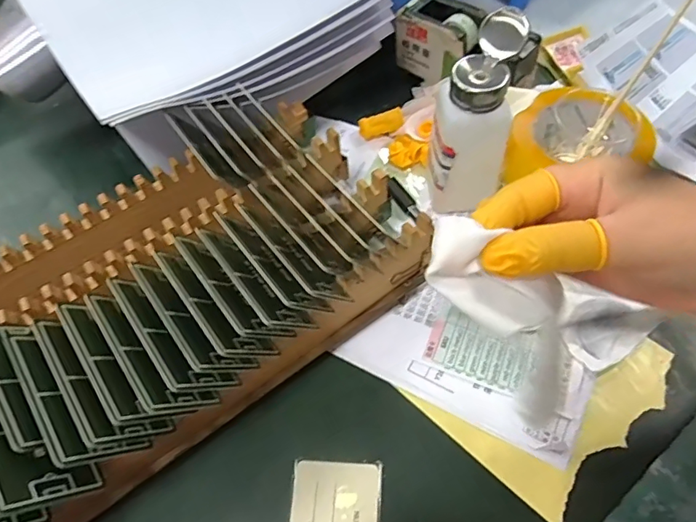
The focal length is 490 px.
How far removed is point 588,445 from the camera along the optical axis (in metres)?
0.318

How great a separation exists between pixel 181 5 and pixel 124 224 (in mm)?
193

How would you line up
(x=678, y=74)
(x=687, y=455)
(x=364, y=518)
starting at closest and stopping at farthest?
(x=364, y=518)
(x=678, y=74)
(x=687, y=455)

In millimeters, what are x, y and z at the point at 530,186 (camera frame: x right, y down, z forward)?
(80, -33, 213)

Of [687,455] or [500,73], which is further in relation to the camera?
[687,455]

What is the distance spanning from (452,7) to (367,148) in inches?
6.22

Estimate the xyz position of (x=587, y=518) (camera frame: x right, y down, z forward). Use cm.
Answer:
(14.7, 15.8, 29.6)

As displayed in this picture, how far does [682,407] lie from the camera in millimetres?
326

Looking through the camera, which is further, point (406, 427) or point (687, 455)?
point (687, 455)

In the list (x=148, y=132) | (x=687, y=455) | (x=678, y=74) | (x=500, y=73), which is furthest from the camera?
(x=687, y=455)

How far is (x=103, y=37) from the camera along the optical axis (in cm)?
38.9

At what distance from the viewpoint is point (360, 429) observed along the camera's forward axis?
0.335 m

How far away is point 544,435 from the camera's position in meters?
0.322

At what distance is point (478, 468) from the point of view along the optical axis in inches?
12.49

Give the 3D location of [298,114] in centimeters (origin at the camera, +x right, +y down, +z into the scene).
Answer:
(-4.0, -12.2, 40.9)

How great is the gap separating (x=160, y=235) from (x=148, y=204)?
0.036 metres

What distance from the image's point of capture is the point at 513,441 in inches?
12.69

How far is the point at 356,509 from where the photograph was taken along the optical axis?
0.307 meters

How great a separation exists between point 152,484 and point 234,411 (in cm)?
7.0

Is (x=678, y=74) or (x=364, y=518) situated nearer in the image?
(x=364, y=518)

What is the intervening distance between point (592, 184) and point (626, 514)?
979 millimetres

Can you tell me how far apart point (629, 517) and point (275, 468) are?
2.977ft

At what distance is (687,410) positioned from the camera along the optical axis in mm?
325
